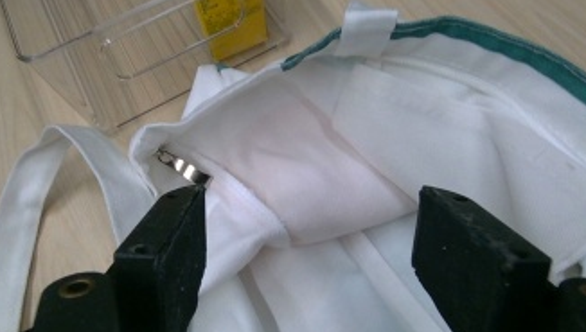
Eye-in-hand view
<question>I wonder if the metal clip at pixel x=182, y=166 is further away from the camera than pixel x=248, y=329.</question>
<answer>yes</answer>
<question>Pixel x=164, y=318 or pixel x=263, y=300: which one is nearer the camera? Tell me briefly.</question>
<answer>Pixel x=164, y=318 is closer to the camera.</answer>
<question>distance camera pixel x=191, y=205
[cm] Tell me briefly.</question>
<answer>Estimated at 8.7 centimeters.</answer>
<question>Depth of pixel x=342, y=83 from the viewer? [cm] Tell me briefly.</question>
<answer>That's 21.9 centimeters.</answer>
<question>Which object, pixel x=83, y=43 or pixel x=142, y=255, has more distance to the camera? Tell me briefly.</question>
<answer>Pixel x=83, y=43, by depth.</answer>
